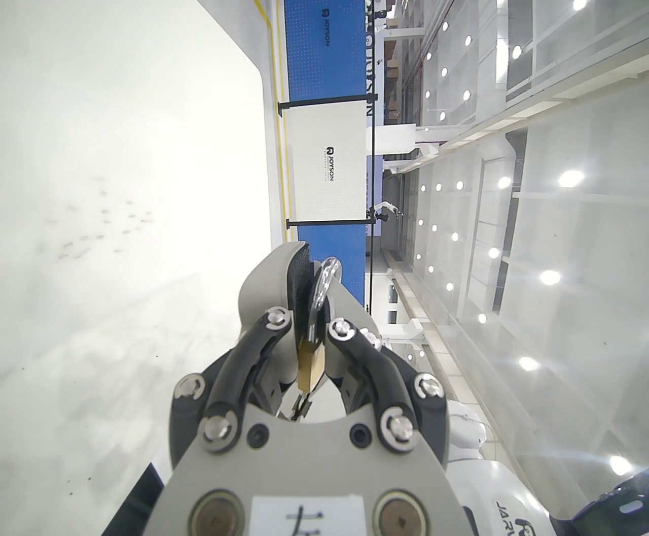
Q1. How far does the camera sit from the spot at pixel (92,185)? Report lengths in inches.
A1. That's 8.1 inches.

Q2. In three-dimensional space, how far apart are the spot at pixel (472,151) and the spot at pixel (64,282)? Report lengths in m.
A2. Around 7.059 meters, point to point.

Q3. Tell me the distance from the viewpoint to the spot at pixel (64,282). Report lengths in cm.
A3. Its depth is about 18.8 centimeters.

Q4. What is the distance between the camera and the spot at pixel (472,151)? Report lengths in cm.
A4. The camera is 544.6 centimeters from the spot at pixel (472,151).

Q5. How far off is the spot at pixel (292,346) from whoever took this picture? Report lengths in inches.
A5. 3.8 inches from the camera.

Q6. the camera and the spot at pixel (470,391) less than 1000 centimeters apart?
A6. yes

